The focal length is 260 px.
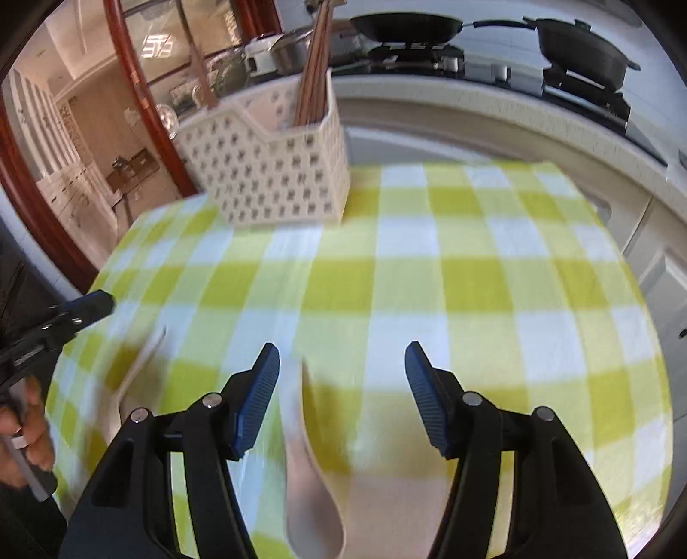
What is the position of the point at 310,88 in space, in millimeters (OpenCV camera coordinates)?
(-31, -186, 202)

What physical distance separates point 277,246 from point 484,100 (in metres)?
0.36

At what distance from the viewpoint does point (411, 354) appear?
10.9 cm

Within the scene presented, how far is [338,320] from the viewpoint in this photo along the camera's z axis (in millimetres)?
198

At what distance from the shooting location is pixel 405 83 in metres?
0.35

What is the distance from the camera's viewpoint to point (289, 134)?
189 millimetres

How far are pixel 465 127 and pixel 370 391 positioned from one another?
43.3cm

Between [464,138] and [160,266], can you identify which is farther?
[464,138]

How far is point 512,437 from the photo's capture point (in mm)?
61

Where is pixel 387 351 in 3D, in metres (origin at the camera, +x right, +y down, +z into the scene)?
(0.031, 0.046, 0.175)

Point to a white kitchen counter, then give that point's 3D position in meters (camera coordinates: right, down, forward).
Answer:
[493, 107], at (0.223, -0.259, 0.279)

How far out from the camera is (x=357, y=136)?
55.6cm

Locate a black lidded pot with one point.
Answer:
(579, 47)

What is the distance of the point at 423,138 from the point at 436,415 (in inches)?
20.17

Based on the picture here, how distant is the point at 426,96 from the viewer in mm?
345

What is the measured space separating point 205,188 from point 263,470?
0.27 metres

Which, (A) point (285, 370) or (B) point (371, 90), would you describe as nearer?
(A) point (285, 370)

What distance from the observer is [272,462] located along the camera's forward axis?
0.455 ft

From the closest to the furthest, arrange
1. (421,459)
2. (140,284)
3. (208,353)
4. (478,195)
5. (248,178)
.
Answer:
(421,459) → (208,353) → (248,178) → (478,195) → (140,284)

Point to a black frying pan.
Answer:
[408, 25]
